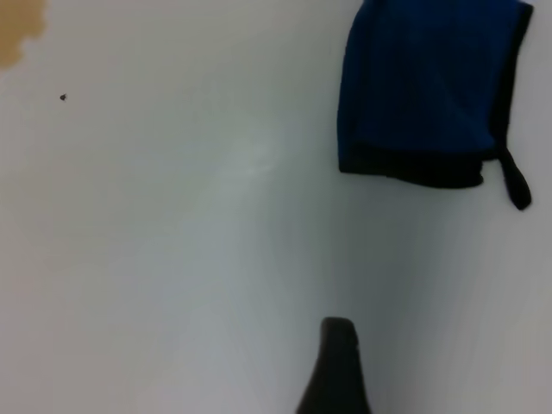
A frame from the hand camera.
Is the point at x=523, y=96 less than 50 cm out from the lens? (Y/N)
Y
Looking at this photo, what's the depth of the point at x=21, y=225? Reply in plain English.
Close to 34.5 cm.
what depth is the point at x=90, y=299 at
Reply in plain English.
Looks like 34.9 cm.
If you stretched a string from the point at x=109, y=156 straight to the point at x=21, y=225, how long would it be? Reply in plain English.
7.2 cm
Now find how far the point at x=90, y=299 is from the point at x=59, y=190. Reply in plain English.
They're about 7.5 cm apart.
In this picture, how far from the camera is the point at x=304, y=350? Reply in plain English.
Somewhere near 35.5 cm.
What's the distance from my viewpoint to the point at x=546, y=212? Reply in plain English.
Somewhere near 35.7 cm.
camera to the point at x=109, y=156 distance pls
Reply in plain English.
34.6 cm, roughly.
